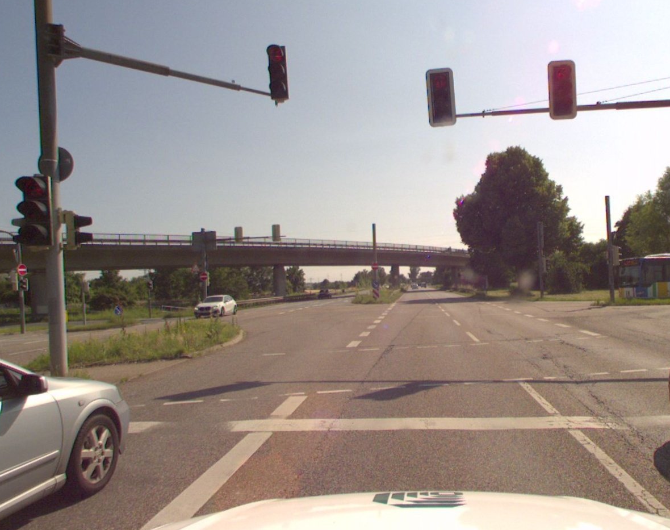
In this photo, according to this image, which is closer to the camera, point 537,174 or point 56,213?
point 56,213

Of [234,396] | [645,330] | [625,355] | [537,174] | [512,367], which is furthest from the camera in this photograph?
[537,174]

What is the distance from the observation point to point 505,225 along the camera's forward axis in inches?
1964

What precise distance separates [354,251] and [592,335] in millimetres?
66396

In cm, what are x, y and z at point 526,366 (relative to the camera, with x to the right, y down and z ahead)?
(351, 183, 960)

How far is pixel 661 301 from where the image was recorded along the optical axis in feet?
95.6

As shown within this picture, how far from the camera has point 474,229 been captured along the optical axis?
52639 millimetres

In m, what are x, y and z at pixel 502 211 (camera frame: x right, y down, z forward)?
(16.31, -5.08, 51.50)

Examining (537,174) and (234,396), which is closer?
(234,396)

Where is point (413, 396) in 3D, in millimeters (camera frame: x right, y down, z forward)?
(1093, 1766, 7355)

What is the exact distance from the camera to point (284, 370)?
401 inches

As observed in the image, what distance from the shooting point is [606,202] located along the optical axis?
30756 millimetres

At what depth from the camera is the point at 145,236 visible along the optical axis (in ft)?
192

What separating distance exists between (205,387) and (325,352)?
173 inches

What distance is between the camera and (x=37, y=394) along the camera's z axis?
153 inches

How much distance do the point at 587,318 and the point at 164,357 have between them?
53.0ft

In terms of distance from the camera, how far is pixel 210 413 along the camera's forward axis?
276 inches

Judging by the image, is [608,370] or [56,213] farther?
[56,213]

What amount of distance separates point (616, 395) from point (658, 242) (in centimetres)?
4417

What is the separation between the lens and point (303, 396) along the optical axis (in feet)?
25.1

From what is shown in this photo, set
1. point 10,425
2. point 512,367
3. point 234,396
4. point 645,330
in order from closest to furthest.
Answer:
point 10,425
point 234,396
point 512,367
point 645,330

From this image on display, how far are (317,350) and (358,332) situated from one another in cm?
514

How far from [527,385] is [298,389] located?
3352mm
